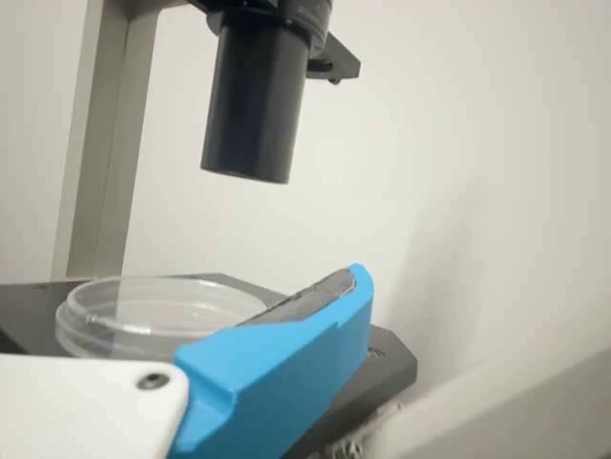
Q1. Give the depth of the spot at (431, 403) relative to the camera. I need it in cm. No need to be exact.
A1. 13 cm

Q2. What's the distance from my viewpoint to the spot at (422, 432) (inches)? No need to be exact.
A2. 5 in

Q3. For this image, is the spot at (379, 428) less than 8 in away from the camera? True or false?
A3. True

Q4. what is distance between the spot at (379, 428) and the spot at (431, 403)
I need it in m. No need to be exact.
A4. 0.02 m

